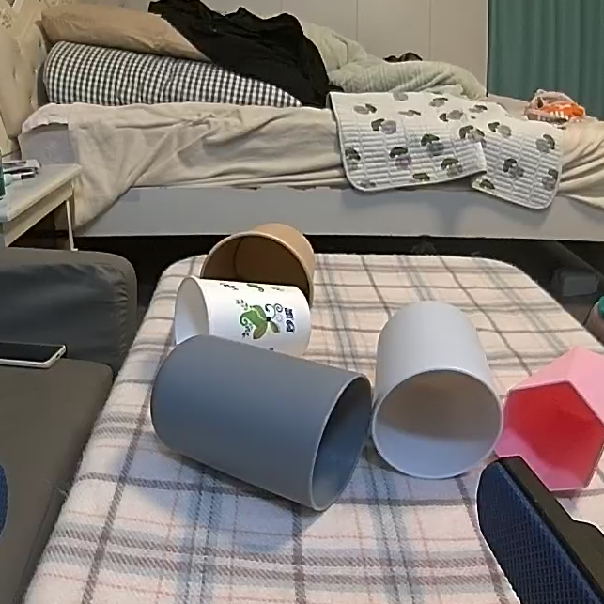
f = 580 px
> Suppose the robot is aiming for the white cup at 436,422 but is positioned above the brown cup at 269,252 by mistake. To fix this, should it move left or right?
right
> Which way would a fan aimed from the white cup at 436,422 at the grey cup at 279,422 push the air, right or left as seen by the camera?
left
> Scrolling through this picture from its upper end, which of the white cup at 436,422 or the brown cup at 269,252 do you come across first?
the brown cup
